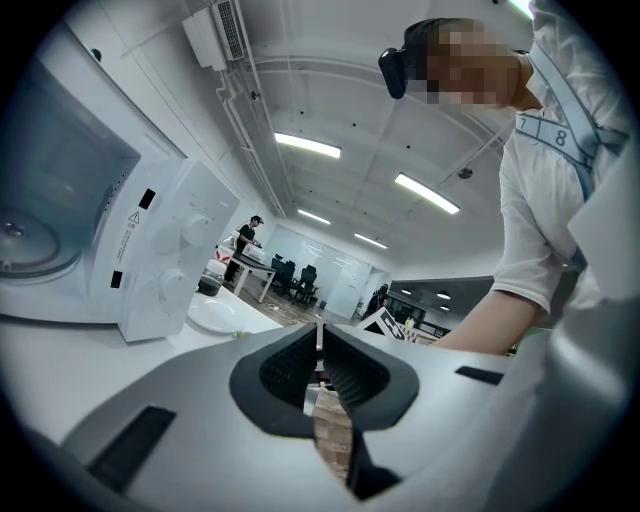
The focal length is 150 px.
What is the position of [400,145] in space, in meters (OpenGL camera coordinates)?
(1.417, 1.918, -2.146)

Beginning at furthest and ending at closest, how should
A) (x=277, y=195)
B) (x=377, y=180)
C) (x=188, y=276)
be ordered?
(x=277, y=195) → (x=377, y=180) → (x=188, y=276)

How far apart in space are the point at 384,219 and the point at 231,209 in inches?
203.78

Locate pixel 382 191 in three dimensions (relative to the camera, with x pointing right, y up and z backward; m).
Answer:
(1.587, 1.593, -3.533)

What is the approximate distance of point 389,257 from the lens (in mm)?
5504

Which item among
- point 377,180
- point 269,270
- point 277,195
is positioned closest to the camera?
point 269,270

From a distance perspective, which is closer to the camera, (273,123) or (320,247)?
(273,123)

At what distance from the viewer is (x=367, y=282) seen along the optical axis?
5.385 m

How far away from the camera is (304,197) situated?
536.7 centimetres

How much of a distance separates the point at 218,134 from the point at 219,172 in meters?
0.784

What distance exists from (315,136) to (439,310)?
6.806m

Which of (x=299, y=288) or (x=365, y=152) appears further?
(x=299, y=288)

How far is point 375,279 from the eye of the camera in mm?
5384

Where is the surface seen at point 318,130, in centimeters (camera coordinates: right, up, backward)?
(-3.4, 247.7, -253.3)

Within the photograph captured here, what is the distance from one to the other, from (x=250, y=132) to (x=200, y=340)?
3834mm

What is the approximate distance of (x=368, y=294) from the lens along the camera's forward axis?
5.295m

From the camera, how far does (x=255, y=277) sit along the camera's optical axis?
4.813m

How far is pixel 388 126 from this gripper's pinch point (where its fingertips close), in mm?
3020

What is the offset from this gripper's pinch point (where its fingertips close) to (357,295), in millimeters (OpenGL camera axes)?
(1340, -1458, -5160)

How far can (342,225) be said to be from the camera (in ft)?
18.708

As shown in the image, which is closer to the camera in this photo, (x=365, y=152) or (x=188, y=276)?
(x=188, y=276)

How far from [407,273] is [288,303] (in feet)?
12.720

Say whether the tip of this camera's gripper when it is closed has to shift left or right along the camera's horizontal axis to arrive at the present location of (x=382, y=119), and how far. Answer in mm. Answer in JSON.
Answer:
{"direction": "right", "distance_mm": 987}

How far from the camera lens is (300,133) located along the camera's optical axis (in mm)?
2730

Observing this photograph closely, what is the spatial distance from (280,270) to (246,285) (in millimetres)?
1540

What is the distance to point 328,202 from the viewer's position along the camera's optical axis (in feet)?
16.939

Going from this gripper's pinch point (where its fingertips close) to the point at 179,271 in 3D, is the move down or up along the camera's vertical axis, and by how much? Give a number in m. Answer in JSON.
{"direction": "up", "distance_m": 0.029}
